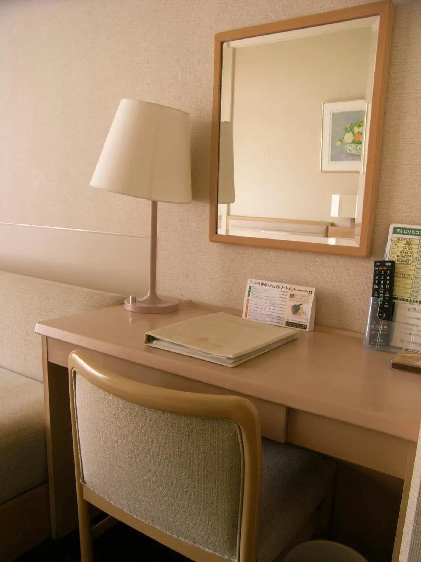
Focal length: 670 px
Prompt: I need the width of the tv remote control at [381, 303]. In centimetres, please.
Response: 5.0 cm

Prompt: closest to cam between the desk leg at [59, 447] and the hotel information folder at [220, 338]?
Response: the hotel information folder

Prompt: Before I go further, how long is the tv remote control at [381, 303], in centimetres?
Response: 20.0 cm

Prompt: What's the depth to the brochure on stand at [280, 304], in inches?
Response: 68.7 in

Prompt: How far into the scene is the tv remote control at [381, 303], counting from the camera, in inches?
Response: 61.6 in

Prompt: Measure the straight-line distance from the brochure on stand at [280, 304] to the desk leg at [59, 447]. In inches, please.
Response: 27.9 in

